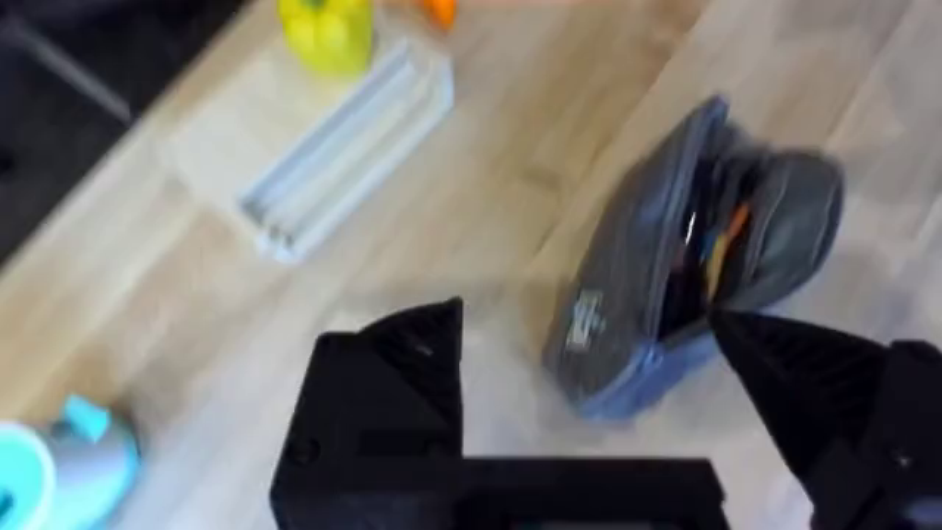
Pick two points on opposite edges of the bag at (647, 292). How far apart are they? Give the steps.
Real size ≈ 21.6 cm
Edges: (556, 379), (796, 151)
Size in the image = sqrt((796 - 556)^2 + (379 - 151)^2) = 331 px
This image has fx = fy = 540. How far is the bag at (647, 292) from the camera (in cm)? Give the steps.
Distance = focal length * real size / size in the image = 540 * 21.6 / 331 = 35.2 cm
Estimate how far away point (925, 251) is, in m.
0.390
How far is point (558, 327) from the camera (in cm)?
38.7
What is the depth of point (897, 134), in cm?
40.3
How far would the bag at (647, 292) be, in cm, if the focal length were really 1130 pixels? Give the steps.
Distance = focal length * real size / size in the image = 1130 * 21.6 / 331 = 73.7 cm
